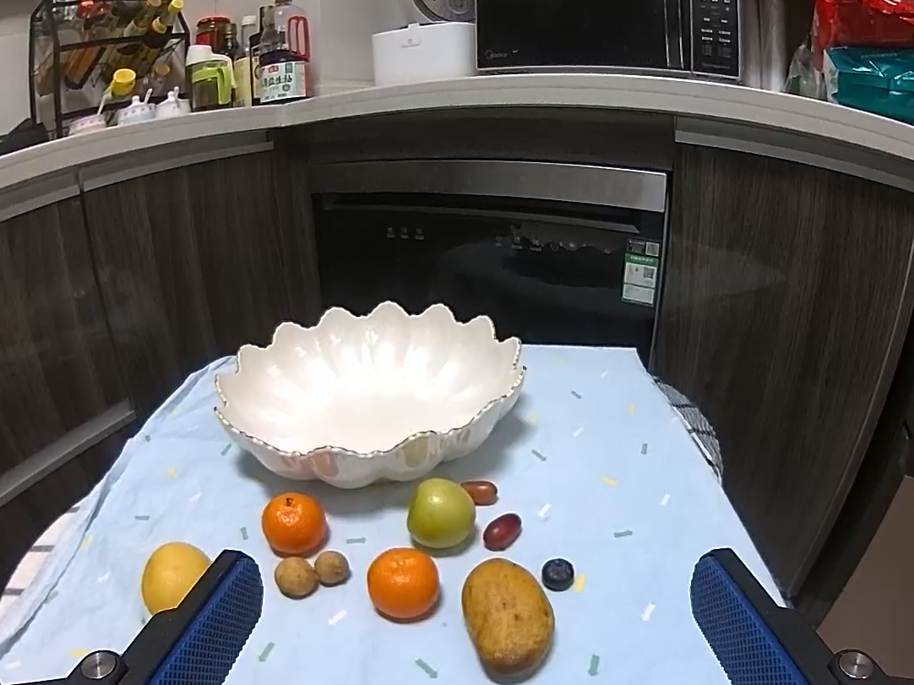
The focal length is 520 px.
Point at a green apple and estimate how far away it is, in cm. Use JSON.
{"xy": [442, 514], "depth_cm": 33.7}
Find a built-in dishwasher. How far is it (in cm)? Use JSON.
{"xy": [554, 252], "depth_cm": 67.4}
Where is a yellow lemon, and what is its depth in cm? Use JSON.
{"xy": [174, 568], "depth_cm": 26.3}
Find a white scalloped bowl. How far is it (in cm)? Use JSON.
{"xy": [348, 400], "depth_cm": 52.9}
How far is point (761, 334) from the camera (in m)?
0.584
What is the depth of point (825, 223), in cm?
48.3
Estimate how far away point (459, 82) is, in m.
0.585
